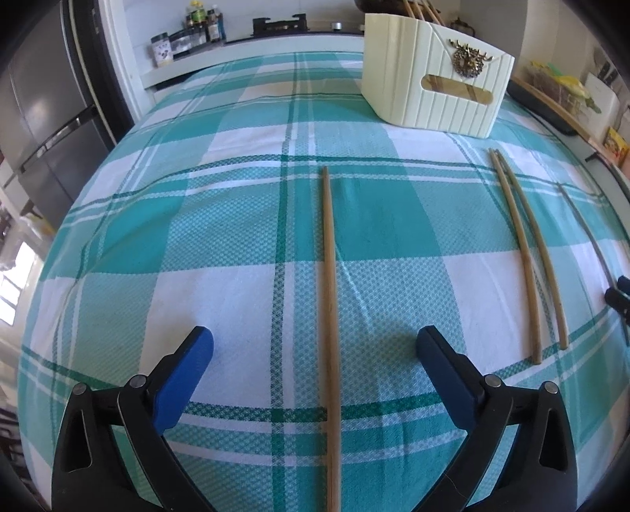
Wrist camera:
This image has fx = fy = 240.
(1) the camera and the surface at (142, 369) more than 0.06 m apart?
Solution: yes
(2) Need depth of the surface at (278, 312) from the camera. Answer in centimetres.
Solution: 11.7 cm
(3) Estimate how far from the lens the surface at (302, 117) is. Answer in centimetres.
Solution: 22.7 cm
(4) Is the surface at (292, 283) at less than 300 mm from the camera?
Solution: yes
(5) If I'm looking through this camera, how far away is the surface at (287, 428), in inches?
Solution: 3.4 in
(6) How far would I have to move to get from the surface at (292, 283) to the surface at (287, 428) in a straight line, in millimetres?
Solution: 72 mm
